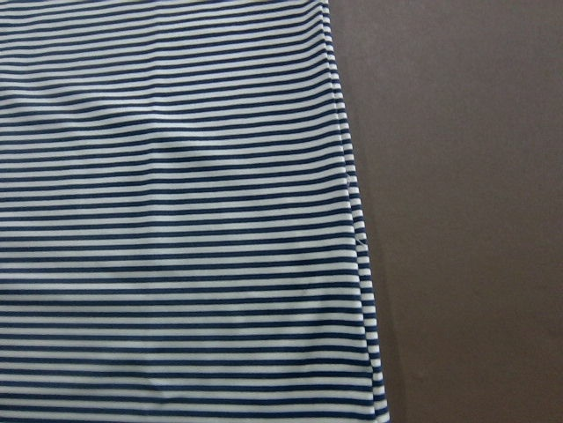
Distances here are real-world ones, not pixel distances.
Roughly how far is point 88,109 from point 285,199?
0.464ft

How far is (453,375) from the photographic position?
19.8cm

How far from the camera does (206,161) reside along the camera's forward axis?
23.8 cm

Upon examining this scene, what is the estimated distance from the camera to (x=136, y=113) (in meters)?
0.252

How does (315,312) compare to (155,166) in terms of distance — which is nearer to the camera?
(315,312)

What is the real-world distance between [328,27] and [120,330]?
213mm

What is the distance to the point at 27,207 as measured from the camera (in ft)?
0.815

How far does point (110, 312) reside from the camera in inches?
8.97

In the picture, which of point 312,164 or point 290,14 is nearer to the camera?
point 312,164

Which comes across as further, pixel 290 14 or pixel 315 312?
pixel 290 14

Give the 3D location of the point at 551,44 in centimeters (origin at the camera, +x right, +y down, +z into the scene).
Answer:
(15.1, -9.3, 22.7)

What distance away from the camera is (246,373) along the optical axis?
21.0cm

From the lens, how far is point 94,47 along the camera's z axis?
0.272 meters

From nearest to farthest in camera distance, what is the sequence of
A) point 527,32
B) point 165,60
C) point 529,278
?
point 529,278 → point 527,32 → point 165,60

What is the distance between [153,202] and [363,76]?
5.63 inches

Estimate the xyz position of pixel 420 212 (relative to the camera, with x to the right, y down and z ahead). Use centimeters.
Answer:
(7.4, 0.1, 21.7)

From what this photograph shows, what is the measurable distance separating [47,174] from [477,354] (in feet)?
0.865

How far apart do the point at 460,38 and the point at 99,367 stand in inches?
10.82

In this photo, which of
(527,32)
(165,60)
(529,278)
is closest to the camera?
(529,278)

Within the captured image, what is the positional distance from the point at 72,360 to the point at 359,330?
0.517 ft

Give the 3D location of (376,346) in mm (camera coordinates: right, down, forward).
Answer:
(45, 66, 198)

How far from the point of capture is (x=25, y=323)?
0.762ft

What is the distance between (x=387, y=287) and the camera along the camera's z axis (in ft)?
0.693
